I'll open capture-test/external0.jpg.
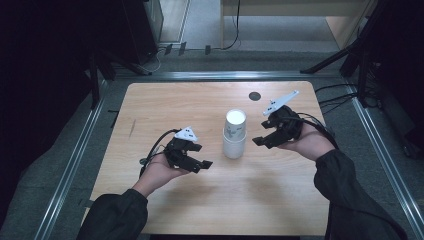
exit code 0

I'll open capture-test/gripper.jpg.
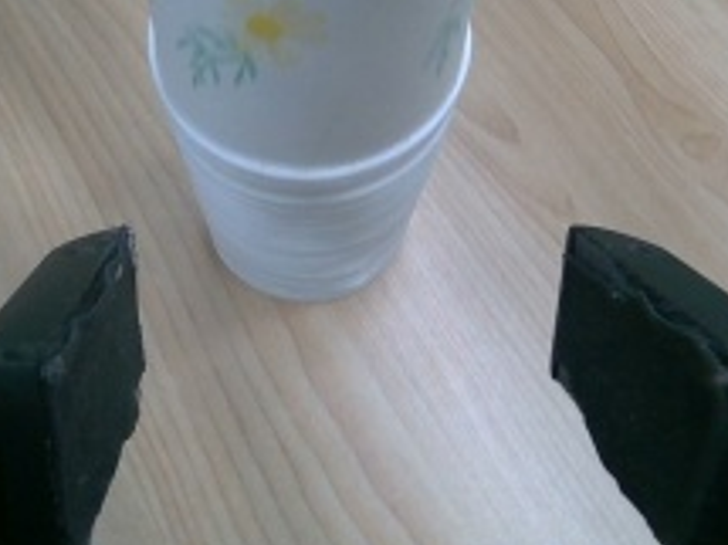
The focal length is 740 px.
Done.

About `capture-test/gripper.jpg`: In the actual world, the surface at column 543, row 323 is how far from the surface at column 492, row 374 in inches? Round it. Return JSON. {"value_in": 1}
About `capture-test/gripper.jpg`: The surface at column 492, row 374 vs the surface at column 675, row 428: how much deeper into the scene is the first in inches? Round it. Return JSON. {"value_in": 7}
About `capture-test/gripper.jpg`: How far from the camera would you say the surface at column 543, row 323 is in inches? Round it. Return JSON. {"value_in": 10}
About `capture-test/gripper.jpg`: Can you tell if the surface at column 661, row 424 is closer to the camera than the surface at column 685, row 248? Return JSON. {"value": true}
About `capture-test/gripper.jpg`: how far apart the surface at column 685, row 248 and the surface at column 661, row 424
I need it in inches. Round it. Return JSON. {"value_in": 8}
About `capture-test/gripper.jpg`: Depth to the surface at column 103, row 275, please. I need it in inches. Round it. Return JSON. {"value_in": 3}
